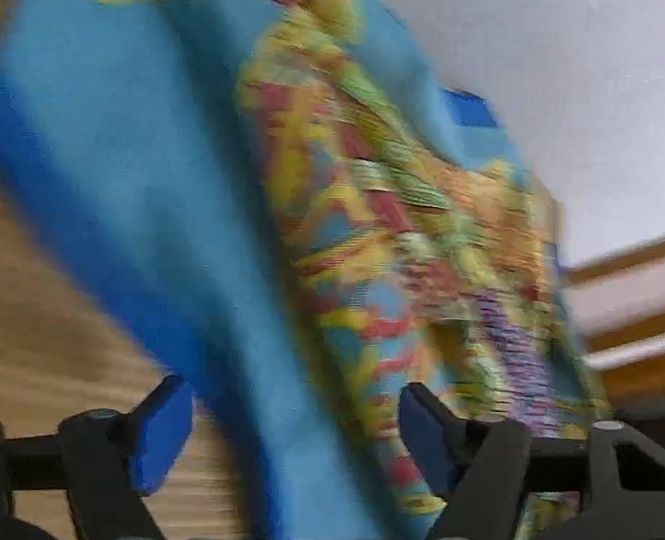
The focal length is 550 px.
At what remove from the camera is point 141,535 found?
61mm

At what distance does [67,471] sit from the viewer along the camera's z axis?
7.4 centimetres

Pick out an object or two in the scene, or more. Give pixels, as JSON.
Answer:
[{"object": "blue garment", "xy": [151, 151]}]

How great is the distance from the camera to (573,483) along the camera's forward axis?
0.09 metres

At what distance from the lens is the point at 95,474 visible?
74 millimetres

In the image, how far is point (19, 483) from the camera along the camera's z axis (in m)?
0.08

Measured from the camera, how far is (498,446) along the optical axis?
0.291ft

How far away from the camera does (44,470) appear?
82 mm
